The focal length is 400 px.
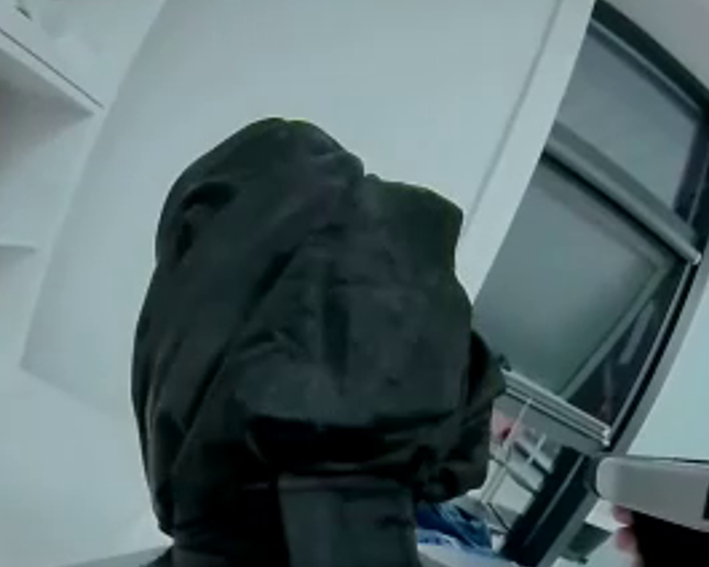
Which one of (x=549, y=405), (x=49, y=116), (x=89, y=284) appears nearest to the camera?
(x=49, y=116)

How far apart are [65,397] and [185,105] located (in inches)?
29.07

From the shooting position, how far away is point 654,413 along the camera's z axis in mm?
1500

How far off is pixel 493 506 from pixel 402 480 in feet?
8.37

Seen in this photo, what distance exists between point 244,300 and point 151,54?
1.13m

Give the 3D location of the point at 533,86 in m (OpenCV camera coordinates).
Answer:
(0.478, -0.525, 1.029)

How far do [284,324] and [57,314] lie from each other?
1.11 metres

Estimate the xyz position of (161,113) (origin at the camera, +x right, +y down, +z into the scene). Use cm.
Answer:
(-46.2, -44.0, 92.1)

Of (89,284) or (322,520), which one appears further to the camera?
(89,284)

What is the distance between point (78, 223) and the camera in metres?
0.90

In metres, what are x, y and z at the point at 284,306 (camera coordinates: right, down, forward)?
(-0.015, 0.005, 0.088)

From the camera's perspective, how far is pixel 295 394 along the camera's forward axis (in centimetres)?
7.8

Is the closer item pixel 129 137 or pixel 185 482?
pixel 185 482

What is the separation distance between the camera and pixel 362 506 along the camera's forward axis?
2.99 inches

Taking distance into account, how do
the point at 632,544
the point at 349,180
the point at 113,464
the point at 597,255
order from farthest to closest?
the point at 597,255 > the point at 113,464 > the point at 632,544 > the point at 349,180

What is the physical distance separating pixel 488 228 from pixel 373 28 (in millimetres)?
579

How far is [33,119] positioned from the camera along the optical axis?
567mm

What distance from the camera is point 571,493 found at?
1.44 meters

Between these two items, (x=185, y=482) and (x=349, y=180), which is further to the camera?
(x=349, y=180)

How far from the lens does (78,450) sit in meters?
0.49

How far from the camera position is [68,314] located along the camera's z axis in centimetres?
89.7

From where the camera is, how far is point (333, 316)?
0.09 meters

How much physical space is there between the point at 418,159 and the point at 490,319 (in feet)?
2.63
